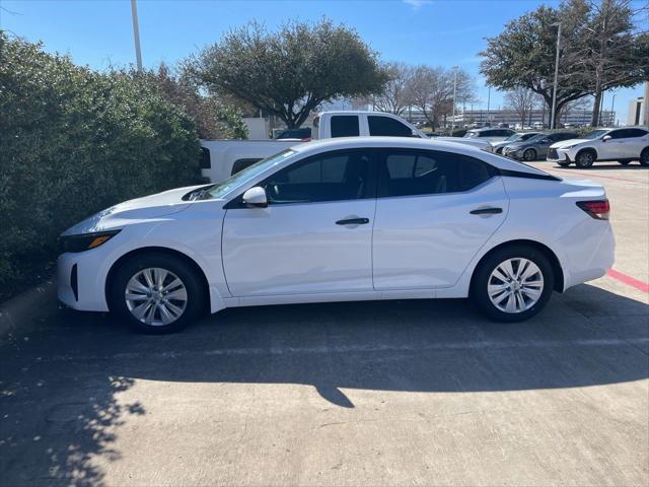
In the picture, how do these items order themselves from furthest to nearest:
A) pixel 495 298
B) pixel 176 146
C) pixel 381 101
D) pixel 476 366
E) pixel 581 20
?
pixel 381 101
pixel 581 20
pixel 176 146
pixel 495 298
pixel 476 366

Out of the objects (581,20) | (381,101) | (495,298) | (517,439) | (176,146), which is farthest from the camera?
(381,101)

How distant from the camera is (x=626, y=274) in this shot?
245 inches

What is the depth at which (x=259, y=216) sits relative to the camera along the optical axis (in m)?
4.34

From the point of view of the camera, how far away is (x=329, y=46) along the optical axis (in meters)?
28.7

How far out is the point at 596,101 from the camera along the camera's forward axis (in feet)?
119

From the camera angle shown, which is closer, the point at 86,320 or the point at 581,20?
the point at 86,320

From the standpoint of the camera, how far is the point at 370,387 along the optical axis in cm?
360

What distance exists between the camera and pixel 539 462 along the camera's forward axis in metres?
2.83

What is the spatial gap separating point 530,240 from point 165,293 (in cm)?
318

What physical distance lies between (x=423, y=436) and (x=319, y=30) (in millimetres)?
28895

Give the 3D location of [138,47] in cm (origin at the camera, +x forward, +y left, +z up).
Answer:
(1602, 567, 598)

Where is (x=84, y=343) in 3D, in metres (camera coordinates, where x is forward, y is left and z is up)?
(4.30, 1.96, -0.82)

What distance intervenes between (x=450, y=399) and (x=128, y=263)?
2733 millimetres

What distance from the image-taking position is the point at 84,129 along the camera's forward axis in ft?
19.1

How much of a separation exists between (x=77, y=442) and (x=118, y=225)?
1.89 m

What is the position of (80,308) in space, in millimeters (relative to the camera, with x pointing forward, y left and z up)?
(4371, 2028, -544)

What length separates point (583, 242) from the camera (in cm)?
468

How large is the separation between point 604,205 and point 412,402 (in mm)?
2713

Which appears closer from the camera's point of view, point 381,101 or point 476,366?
point 476,366

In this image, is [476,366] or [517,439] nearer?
[517,439]

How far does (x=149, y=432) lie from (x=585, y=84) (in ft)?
137

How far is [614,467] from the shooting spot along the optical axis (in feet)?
9.21
